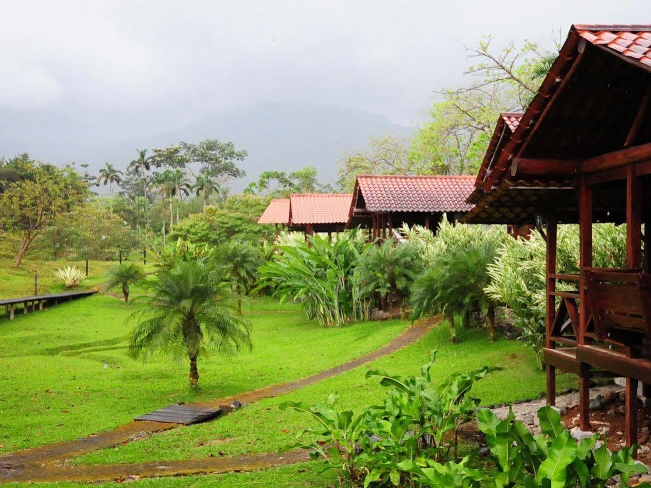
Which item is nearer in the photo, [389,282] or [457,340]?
[457,340]

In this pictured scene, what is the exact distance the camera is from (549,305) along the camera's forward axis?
904cm

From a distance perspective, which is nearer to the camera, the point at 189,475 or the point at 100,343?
the point at 189,475

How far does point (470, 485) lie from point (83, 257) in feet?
129

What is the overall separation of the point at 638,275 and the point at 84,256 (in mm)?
39009

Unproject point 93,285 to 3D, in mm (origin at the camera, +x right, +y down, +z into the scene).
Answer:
(-10375, 1847, 32122)

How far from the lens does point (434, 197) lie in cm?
2477

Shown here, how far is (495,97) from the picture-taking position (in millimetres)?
36019

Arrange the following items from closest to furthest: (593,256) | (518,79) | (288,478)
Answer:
(288,478) → (593,256) → (518,79)

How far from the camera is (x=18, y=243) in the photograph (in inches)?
1441

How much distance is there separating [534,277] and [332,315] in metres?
11.0

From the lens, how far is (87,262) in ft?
115

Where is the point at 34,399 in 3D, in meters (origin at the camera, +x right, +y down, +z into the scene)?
(-5.06, 2.71, 12.41)

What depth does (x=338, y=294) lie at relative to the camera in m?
21.5

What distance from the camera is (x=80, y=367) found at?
51.8ft

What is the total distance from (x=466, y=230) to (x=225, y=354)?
7.58 m

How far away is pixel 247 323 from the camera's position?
40.1 ft

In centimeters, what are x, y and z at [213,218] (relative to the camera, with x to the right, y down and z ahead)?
(-590, -134, 3786)

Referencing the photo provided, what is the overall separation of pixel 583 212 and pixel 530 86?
84.3 feet

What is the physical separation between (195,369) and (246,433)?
3.79 metres

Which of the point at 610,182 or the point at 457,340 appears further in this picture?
the point at 457,340

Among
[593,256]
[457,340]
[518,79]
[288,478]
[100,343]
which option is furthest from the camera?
[518,79]

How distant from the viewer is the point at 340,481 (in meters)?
6.81
